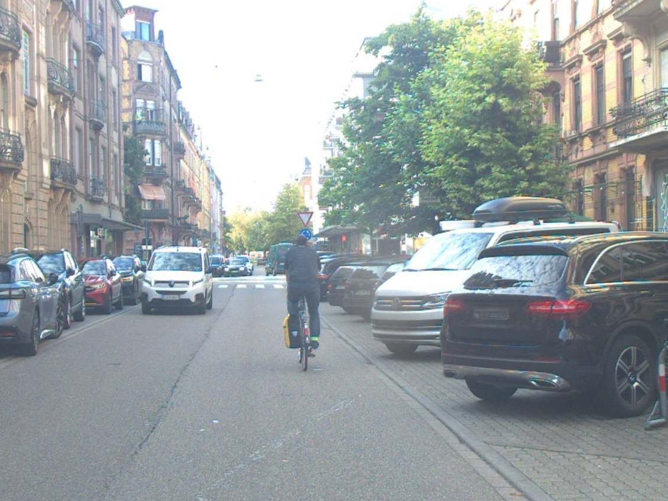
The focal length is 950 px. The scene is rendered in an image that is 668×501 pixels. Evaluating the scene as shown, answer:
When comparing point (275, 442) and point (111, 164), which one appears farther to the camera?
point (111, 164)

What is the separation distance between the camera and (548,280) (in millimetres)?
8807

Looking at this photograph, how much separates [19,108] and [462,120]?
593 inches

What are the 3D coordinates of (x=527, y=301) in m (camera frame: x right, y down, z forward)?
(1.79, 0.45, 8.97)

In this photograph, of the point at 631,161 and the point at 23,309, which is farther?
the point at 631,161

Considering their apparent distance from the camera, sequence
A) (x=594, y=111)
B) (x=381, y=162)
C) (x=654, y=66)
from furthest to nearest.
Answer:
(x=381, y=162), (x=594, y=111), (x=654, y=66)

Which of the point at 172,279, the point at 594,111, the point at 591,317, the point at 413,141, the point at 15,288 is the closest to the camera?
the point at 591,317

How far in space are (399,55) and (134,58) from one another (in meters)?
39.6

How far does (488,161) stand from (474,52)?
3615 mm

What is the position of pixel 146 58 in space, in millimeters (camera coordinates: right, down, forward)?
(-15663, -15318, 79043)

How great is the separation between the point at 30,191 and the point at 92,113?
531 inches

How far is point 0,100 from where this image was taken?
29378mm

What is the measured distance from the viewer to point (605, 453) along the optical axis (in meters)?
7.33

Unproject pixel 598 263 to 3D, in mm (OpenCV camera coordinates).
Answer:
(2439, 114, 8986)

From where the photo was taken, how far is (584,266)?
8855mm

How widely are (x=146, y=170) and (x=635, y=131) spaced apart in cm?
5514

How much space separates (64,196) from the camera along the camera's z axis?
126 feet

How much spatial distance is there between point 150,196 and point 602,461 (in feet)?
240

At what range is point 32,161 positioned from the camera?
34.1 meters

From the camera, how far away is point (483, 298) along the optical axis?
925cm

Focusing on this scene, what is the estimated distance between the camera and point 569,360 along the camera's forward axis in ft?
27.9

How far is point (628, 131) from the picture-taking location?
28.6 m

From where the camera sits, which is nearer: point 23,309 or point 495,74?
point 23,309
